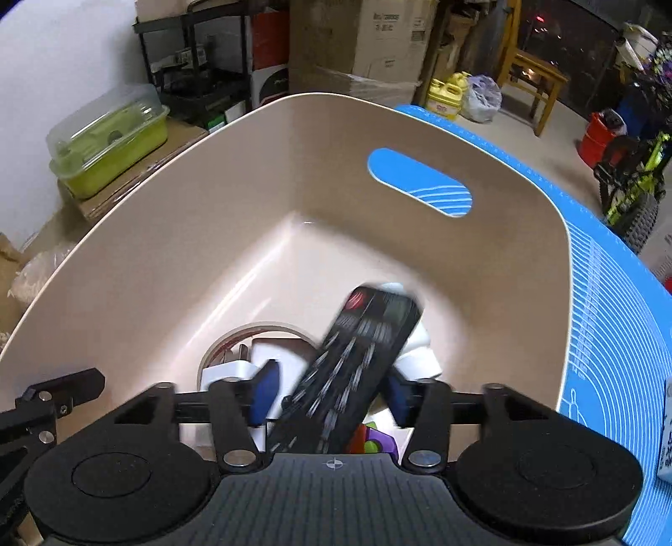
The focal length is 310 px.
### How far off is the spot at pixel (108,478) from whoever took this picture? (Unit: cm) Reply in plain English.
4.1 cm or so.

### How far from the camera would you say the spot at pixel (497,307) is? (Unit: cm) Reply in plain English.
Approximately 20.2 cm.

### Check which of the spot at pixel (455,219) and the spot at pixel (500,357) is farther from the camera. Reply in plain English.
I'd go with the spot at pixel (455,219).

